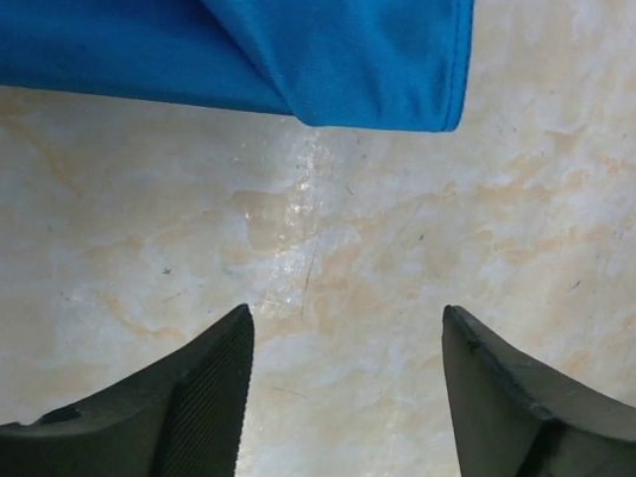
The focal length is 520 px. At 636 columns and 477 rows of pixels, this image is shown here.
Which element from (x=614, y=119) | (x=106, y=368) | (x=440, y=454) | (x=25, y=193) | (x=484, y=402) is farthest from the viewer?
(x=440, y=454)

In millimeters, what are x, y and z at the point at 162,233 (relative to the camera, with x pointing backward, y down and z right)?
(-185, -2, -55)

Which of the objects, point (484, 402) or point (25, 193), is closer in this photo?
point (484, 402)

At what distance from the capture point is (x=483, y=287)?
0.258 metres

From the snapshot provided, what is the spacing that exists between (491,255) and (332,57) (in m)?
0.138

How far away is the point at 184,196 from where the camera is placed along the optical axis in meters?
0.183

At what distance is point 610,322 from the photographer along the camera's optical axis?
0.317 m

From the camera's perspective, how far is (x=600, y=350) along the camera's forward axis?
0.325 meters

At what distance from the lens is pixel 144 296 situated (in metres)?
0.191

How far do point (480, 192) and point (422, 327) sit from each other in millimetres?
72

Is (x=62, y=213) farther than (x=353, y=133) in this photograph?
No

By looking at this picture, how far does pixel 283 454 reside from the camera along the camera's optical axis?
0.806 feet

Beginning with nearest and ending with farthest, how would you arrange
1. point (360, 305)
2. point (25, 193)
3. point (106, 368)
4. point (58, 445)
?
point (58, 445) < point (25, 193) < point (106, 368) < point (360, 305)

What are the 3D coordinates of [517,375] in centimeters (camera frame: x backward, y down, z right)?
(-9.2, 2.5, 3.7)

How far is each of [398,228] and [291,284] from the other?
2.08 inches

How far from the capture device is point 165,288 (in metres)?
0.193

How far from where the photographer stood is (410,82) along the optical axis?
0.178 meters

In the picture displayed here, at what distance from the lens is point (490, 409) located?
0.333ft

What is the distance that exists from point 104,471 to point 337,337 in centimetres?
17.3

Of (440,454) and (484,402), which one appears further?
(440,454)

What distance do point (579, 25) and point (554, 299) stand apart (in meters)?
0.145

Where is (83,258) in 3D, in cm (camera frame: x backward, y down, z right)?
(-17.7, 0.7, -7.9)
